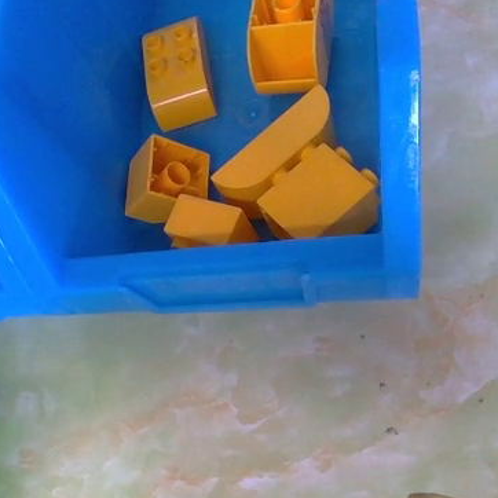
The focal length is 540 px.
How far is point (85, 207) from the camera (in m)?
0.239
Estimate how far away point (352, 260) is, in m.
0.187
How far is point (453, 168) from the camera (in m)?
0.245
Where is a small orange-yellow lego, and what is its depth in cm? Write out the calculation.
Pixel: (175, 51)
Opposite edges: (169, 26), (186, 123)
Span in the image = √((186 - 169)² + (123 - 26)²) = 98 px
True span ≈ 5.5 cm
Distance from the camera = focal length × true span / span in the image = 540 × 5.5 / 98 = 30.3 cm
